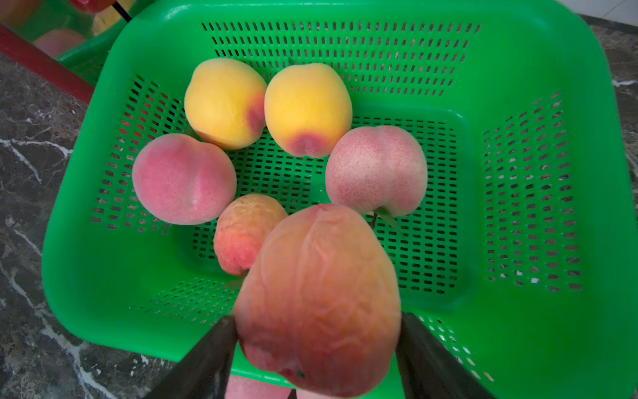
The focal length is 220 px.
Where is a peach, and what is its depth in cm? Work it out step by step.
Position in the image: (317, 276)
Edge pixels: (251, 268), (400, 328)
Size in the image = sqrt((400 - 251)^2 + (328 - 268)^2) = 161 px
Actual size ≈ 6.0 cm
Depth = focal length * actual size / size in the image = 220 * 6.0 / 161 = 8.2 cm
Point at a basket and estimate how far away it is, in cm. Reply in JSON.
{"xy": [535, 52], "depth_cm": 16.9}
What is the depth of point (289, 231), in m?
0.096
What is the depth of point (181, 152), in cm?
18.0
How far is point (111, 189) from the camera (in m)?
0.187
